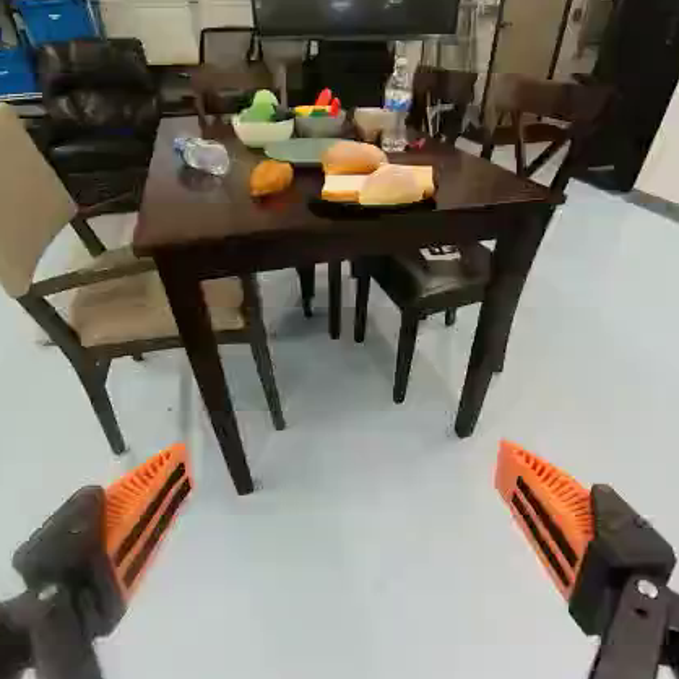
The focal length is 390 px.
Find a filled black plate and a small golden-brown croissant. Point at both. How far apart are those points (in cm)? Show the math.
Filled black plate: at (369, 211), depth ≈ 67.2 cm
Small golden-brown croissant: at (270, 177), depth ≈ 72.6 cm
Gap across the image ≈ 20.2 cm
Depth gap = 72.6 − 67.2 = 5.4 cm
Total distance = √(gap across the image² + depth gap²) = √(20.2² + 5.4²) = 20.9 cm
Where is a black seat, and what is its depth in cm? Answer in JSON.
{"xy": [434, 276], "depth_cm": 109.8}
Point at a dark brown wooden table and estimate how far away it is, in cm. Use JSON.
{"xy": [190, 208], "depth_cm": 67.6}
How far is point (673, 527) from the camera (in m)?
1.003
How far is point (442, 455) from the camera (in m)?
1.158
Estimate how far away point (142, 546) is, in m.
0.136
